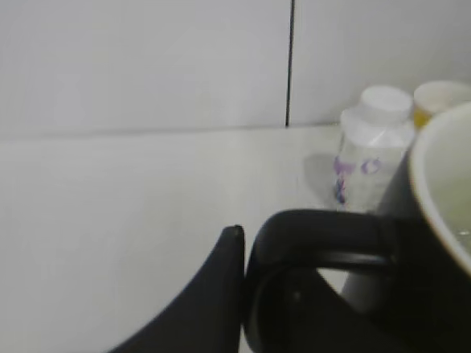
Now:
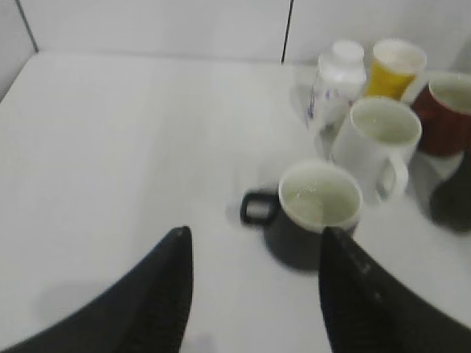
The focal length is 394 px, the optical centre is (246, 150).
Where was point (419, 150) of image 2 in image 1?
out of view
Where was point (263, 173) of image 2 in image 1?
hidden
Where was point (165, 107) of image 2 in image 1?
[127, 206]
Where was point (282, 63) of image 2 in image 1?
[287, 126]
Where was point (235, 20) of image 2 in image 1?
[218, 78]
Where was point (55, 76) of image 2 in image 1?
out of view
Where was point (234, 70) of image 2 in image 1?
[224, 142]
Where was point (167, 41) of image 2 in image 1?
[132, 114]
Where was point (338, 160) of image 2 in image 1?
hidden
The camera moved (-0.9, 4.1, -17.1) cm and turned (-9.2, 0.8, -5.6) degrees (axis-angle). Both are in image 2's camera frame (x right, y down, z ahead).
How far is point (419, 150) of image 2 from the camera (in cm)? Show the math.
Same point in image 1: out of view, so can't triangulate
Depth by eye ≈ 53.4 cm
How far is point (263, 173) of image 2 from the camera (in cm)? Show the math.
Same point in image 1: hidden, so can't triangulate
Depth by eye ≈ 49.2 cm
